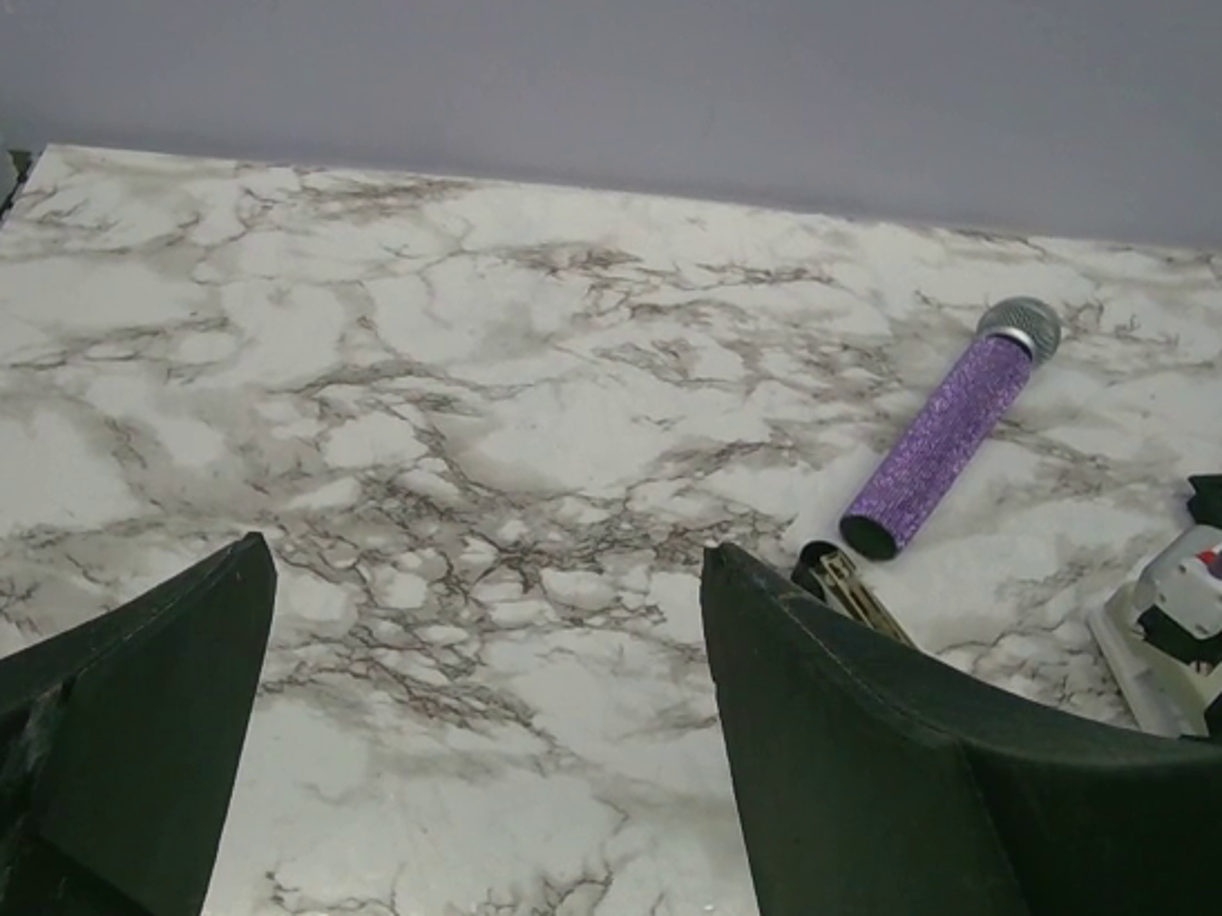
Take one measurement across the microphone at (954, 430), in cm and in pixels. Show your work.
Real size ≈ 3.9 cm
Endpoints: (924, 407), (978, 448)
Size in pixels = √((978 - 924)² + (448 - 407)²) = 68 px
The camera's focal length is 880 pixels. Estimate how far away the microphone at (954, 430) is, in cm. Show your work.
Depth = focal length × real size / size in pixels = 880 × 3.9 / 68 = 50.5 cm
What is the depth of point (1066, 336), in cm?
62.8
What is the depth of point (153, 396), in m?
0.512
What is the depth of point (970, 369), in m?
0.545
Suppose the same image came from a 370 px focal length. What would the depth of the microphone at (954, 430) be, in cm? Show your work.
Depth = focal length × real size / size in pixels = 370 × 3.9 / 68 = 21.2 cm
